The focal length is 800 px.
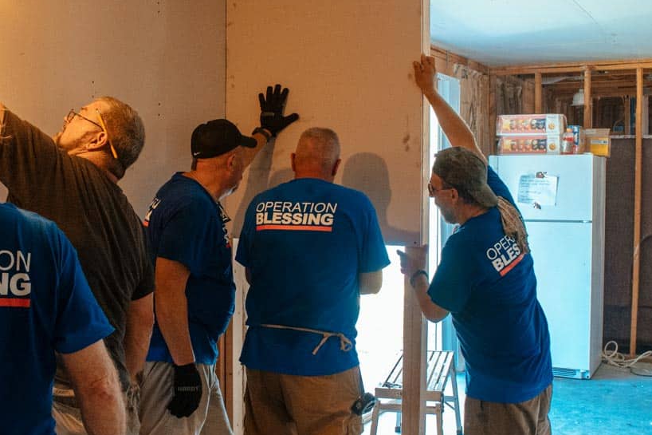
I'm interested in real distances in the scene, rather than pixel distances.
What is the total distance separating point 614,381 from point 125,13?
14.6 ft

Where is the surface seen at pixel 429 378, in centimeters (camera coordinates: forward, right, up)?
(390, 48, -76)

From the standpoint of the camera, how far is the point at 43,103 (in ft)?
7.57

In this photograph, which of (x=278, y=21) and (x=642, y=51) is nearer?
(x=278, y=21)

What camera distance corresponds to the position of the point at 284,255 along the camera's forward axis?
2.63 meters

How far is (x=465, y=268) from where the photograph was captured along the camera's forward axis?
104 inches

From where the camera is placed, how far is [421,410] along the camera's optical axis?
10.2 ft

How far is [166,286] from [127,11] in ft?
3.16

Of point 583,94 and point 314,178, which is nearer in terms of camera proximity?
point 314,178

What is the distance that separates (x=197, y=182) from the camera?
8.24 feet

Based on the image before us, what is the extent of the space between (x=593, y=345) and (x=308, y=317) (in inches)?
151

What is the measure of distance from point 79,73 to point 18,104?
276 mm

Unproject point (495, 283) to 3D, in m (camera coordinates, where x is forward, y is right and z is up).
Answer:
(2.66, 0.53, -0.21)

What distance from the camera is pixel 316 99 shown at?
3107 mm

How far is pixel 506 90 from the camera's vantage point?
663 cm

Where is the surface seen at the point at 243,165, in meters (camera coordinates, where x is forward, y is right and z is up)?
(2.92, -0.31, 0.19)

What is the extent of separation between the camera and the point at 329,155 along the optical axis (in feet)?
9.07

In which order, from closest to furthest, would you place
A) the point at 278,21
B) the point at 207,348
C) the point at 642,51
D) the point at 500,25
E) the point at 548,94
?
the point at 207,348 → the point at 278,21 → the point at 500,25 → the point at 642,51 → the point at 548,94

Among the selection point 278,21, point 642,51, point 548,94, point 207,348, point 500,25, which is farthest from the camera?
point 548,94

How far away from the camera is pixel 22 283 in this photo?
1.31m

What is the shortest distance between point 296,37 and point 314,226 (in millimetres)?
894

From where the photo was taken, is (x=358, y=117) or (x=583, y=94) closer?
(x=358, y=117)

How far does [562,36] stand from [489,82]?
1.37m
